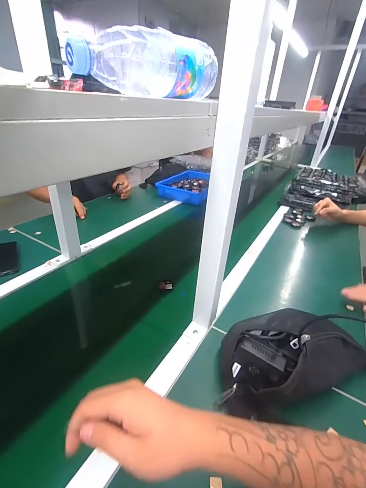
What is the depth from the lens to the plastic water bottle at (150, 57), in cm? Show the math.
Edge pixels: (64, 55), (218, 67)
Physical size parallel to the image plane ≈ 18.8 cm
Size in pixels = sqrt((218 - 64)^2 + (67 - 55)^2) = 154 px
Focal length ≈ 250 px
Distance from the camera = focal length * physical size / size in pixels = 250 * 18.8 / 154 = 30.5 cm
